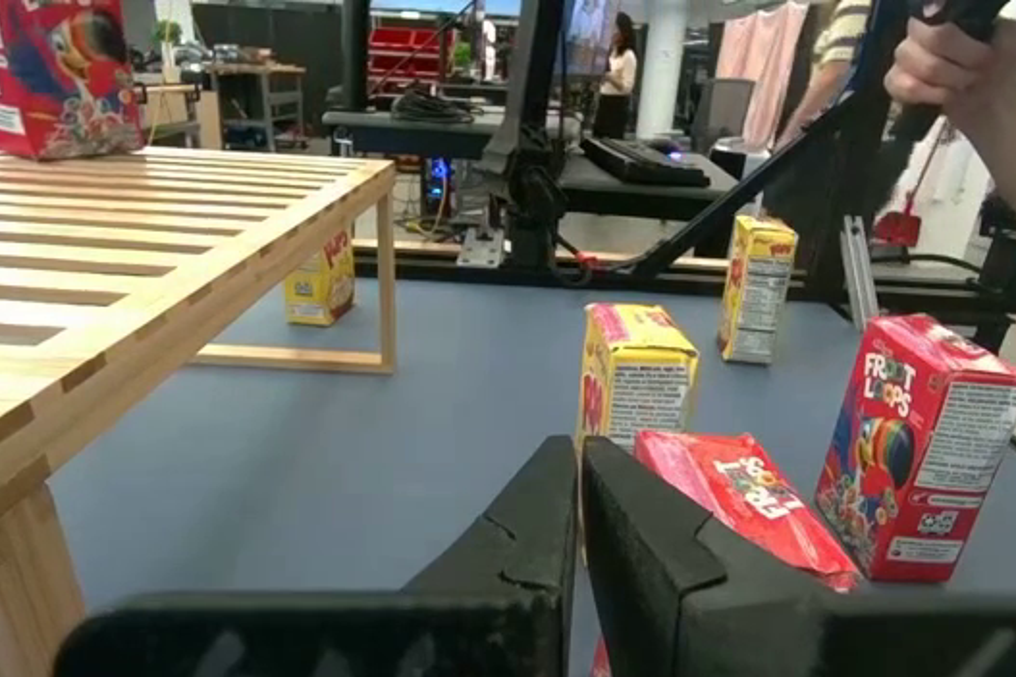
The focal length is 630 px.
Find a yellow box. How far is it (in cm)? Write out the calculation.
Location: (762, 240)
Opposite edges: (747, 360), (767, 221)
Span in the image = √((767 - 747)² + (360 - 221)²) = 140 px
True span ≈ 12.5 cm
Depth = focal length × true span / span in the image = 630 × 12.5 / 140 = 56.2 cm
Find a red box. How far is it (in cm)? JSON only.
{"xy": [934, 402], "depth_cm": 28.8}
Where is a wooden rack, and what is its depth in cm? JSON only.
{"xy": [85, 263], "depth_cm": 20.2}
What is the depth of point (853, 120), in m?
0.68
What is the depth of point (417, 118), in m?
1.16
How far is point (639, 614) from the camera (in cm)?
7.1
